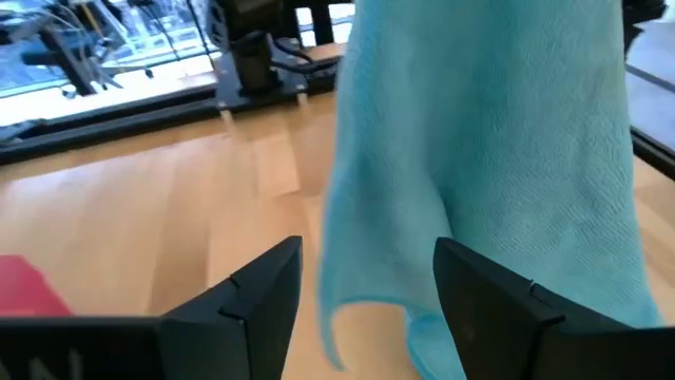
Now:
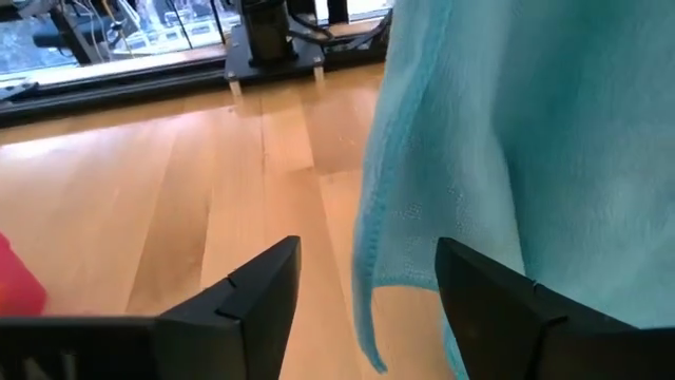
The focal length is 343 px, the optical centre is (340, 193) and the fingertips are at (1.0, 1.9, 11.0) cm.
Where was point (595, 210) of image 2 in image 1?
[510, 233]
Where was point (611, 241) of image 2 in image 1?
[524, 258]
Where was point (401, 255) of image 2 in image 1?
[362, 276]
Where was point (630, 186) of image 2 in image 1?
[535, 212]
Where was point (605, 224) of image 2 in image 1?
[518, 244]
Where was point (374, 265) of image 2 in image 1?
[337, 286]
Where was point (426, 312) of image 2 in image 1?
[388, 325]
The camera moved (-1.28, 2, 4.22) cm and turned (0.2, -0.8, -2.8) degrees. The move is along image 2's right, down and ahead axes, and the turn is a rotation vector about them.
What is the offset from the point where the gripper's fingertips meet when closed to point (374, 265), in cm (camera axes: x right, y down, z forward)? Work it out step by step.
In image 1: (337, 286)
Lens distortion: small
With the camera's turn undone = (337, 286) rotated by (-0.2, 0.8, 2.8) degrees = (337, 287)
Disparity in x = 337 - 374 = -37 px
Pixels from centre = 337 - 340 = -3 px
Depth = (focal length * move right - pixels from centre * move ahead) / disparity = (343 * (-1.28) - (-3) * 4.22) / (-37) = (-439.04 - (-12.66)) / (-37) = -426.38 / (-37) = 11.5 cm
Right of the camera = (x - centre x) * depth / focal length = (374 - 340) * 11.5 / 343 = 1.1 cm
Down from the camera = (y - centre y) * depth / focal length = (265 - 193) * 11.5 / 343 = 2.4 cm
From the fingertips = (right, down, depth) - fingertips = (1.1, 2.4, 11.5) - (1.0, 1.9, 11.0) = (0.1, 0.5, 0.5) cm
Would the fingertips close on that exact spot? yes
